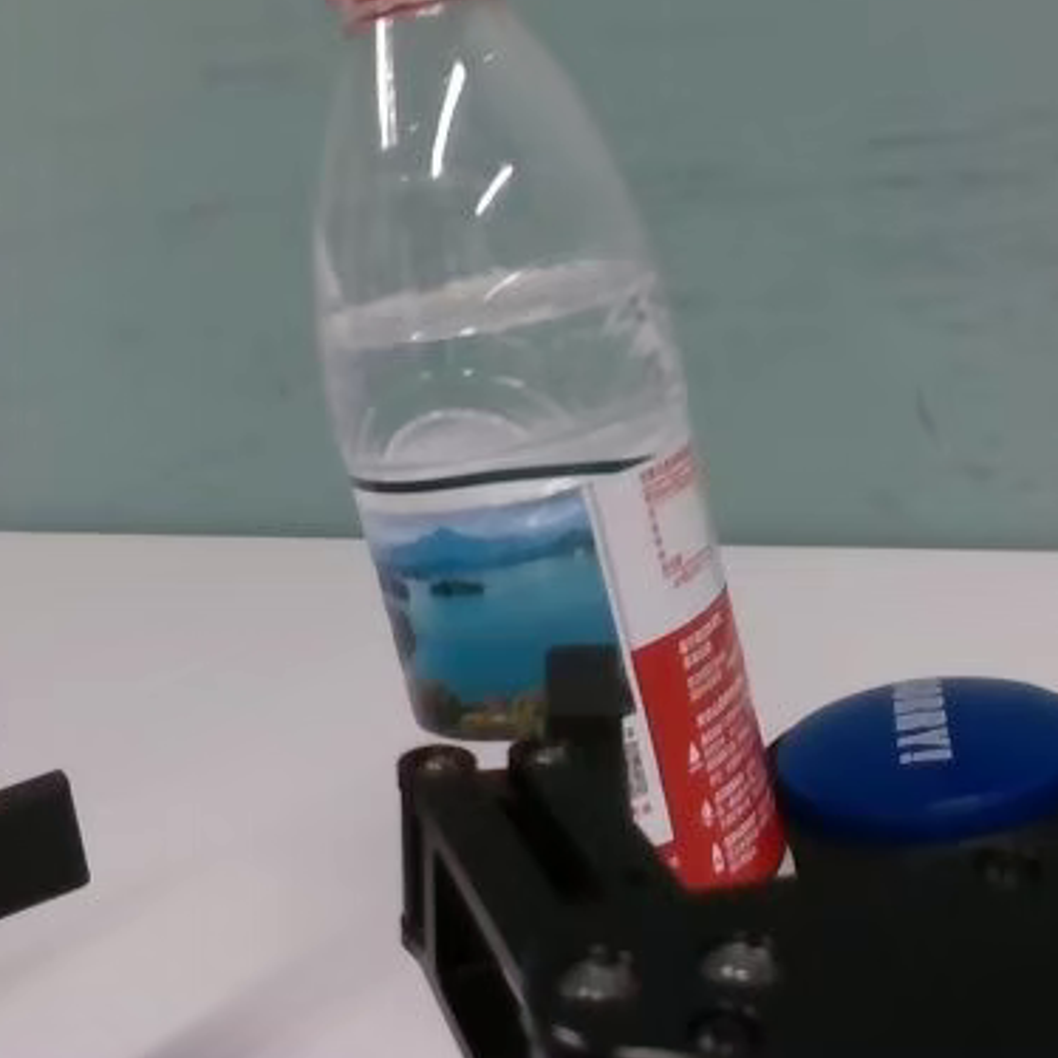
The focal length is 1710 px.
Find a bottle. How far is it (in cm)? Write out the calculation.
Pixel: (502, 371)
Edges: (332, 421), (674, 347)
Apparent size = sqrt((674 - 332)^2 + (421 - 347)^2) = 350 px
Real size ≈ 6.1 cm
Depth = focal length * real size / apparent size = 1710 * 6.1 / 350 = 29.8 cm
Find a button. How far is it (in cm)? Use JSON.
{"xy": [954, 759], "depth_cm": 34.5}
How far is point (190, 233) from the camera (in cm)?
78.3
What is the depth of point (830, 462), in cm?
60.5
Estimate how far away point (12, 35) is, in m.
0.82
